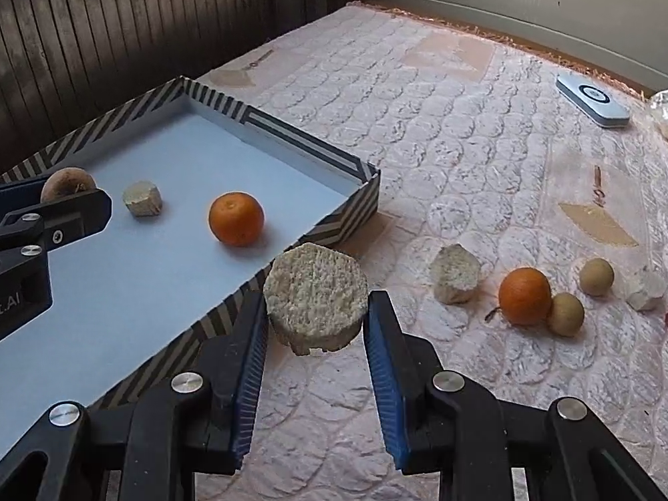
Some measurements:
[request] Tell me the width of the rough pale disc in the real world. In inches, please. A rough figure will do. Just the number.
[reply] 1
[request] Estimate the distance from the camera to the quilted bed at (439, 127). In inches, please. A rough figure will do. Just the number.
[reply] 14
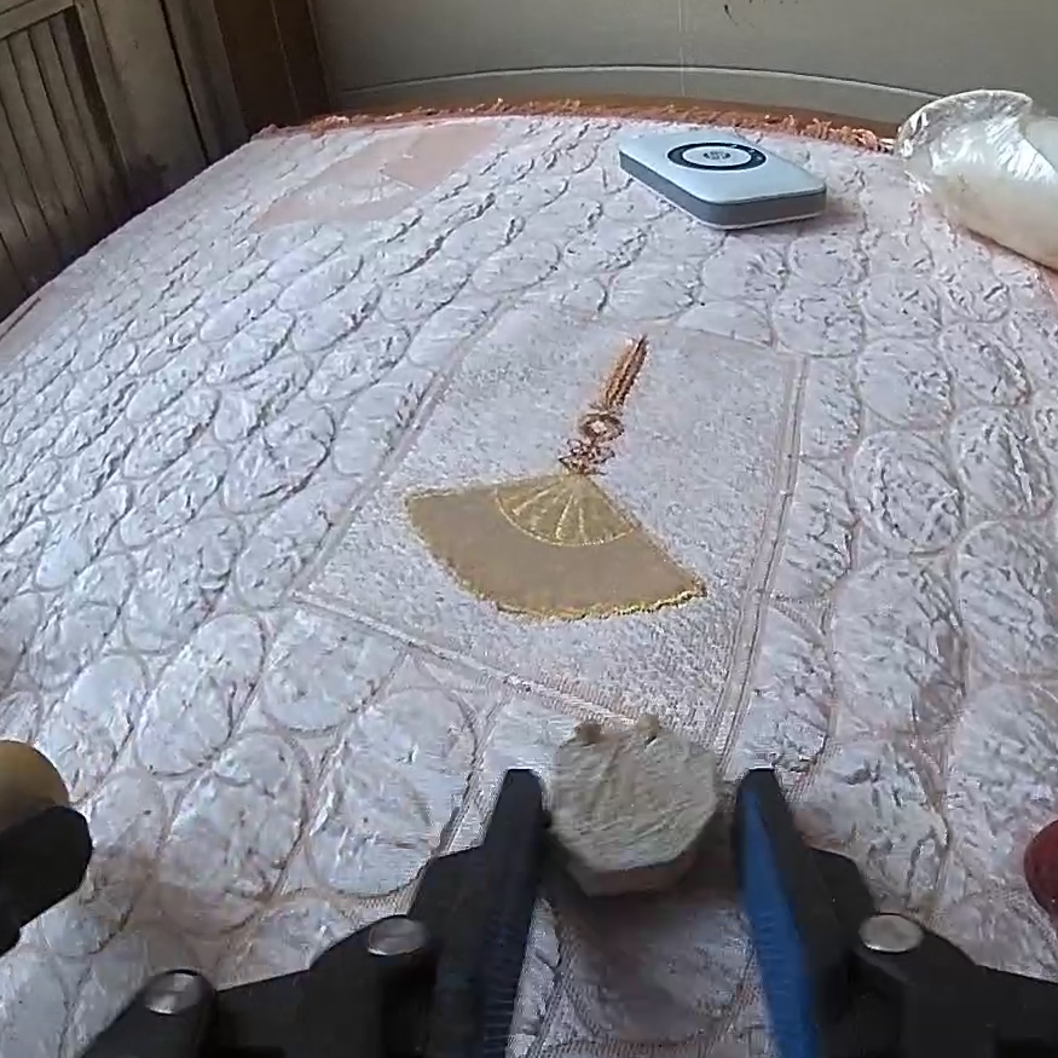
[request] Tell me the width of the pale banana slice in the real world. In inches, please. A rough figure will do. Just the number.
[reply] 1
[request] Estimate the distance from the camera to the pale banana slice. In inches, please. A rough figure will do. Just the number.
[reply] 4
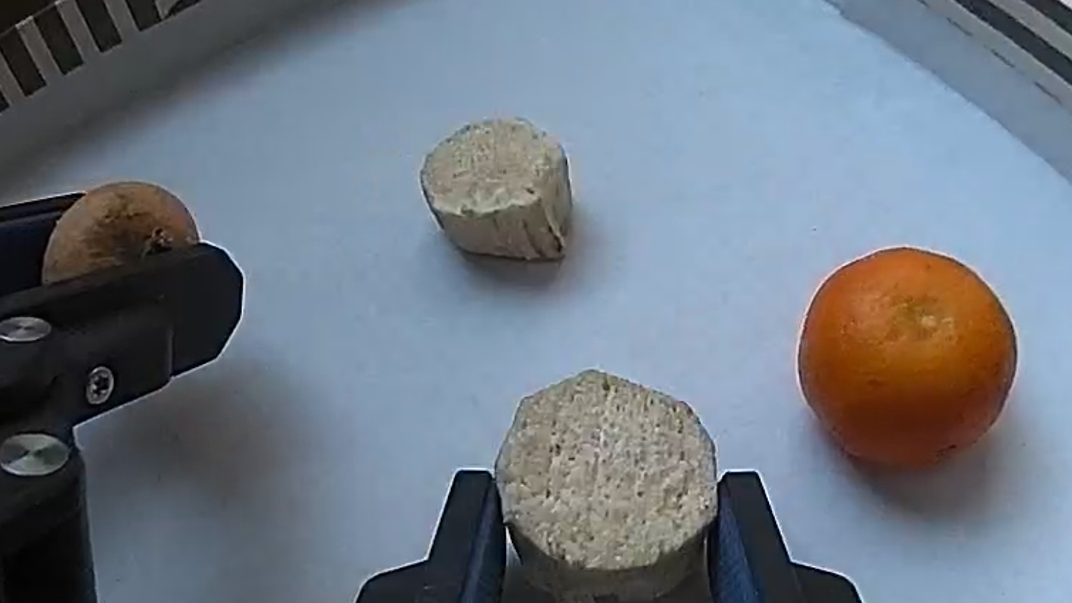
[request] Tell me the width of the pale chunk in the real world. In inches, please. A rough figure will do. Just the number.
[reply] 1
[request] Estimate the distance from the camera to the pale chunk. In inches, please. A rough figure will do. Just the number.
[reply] 4
